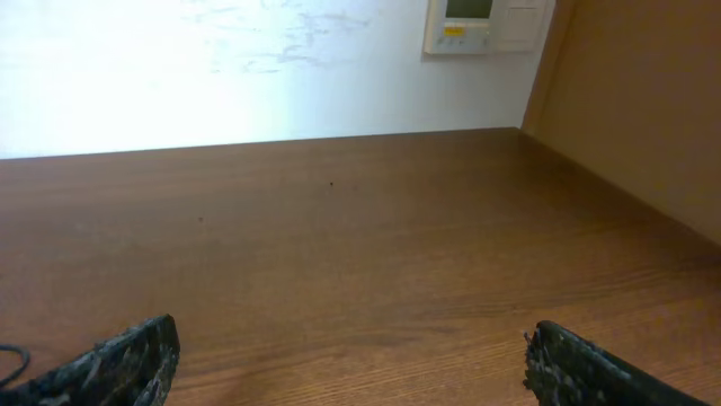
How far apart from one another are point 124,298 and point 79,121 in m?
0.345

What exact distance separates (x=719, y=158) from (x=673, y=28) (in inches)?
7.04

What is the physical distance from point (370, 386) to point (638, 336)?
23.8cm

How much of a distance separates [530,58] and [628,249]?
413mm

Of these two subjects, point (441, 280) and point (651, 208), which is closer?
point (441, 280)

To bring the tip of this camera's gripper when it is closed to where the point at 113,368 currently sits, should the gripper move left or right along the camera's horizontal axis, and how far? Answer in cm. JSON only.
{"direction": "left", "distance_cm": 4.7}

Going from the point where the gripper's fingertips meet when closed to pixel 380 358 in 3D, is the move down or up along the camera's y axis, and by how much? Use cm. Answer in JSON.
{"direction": "down", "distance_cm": 8.5}

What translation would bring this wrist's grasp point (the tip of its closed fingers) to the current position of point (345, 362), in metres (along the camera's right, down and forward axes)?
(-0.009, 0.086, 0.181)

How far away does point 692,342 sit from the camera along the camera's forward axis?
30.9 cm

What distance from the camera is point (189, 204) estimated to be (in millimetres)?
443

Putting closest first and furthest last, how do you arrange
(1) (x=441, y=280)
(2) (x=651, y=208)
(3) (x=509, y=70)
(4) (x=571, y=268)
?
(1) (x=441, y=280) → (4) (x=571, y=268) → (2) (x=651, y=208) → (3) (x=509, y=70)

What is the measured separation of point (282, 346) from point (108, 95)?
0.455 metres

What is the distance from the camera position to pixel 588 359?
7.2 cm

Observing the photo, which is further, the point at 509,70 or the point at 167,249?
the point at 509,70

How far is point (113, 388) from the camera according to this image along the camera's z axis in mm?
70

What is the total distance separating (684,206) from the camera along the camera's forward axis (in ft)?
1.520

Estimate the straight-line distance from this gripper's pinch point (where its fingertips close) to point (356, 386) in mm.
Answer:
191

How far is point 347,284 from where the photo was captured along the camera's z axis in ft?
1.132

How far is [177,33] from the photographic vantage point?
1.627 ft

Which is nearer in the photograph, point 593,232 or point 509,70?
point 593,232

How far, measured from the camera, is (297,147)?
59.9cm

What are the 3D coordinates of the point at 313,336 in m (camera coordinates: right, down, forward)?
(-0.035, 0.108, 0.294)

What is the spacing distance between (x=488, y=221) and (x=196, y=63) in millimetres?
457

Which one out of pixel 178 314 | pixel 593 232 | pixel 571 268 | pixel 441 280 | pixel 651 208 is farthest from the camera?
pixel 651 208

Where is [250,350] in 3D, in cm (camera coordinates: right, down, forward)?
(-8.2, 11.4, 28.0)

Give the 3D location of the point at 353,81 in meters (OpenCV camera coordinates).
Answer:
(-0.007, -0.198, 0.602)

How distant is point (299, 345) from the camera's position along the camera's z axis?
286 millimetres
